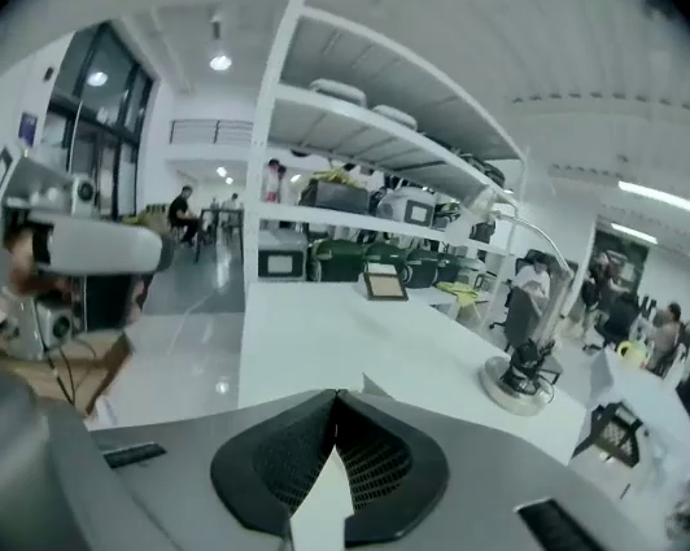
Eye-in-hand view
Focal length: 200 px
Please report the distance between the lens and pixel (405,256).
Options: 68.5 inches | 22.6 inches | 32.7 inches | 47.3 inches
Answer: 47.3 inches
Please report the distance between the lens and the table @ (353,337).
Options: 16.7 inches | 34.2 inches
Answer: 16.7 inches
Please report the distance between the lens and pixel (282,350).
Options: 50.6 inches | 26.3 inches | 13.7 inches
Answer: 13.7 inches
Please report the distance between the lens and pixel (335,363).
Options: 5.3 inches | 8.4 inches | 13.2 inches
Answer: 13.2 inches
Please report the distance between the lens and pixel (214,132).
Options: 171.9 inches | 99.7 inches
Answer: 171.9 inches
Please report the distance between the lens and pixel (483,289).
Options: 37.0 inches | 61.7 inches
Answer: 61.7 inches
